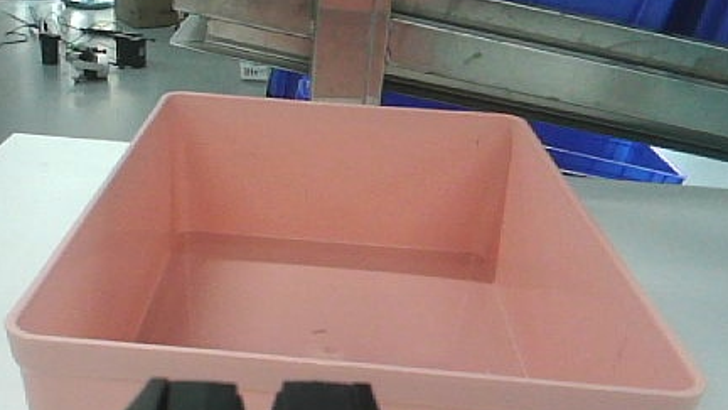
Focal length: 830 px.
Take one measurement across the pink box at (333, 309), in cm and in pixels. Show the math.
Physical size ≈ 23.8 cm
Endpoints: (60, 245), (700, 395)
Size in pixels = √((700 − 60)² + (395 − 245)²) = 657 px
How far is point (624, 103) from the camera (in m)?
0.767
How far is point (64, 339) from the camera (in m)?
0.282
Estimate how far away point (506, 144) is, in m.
0.531
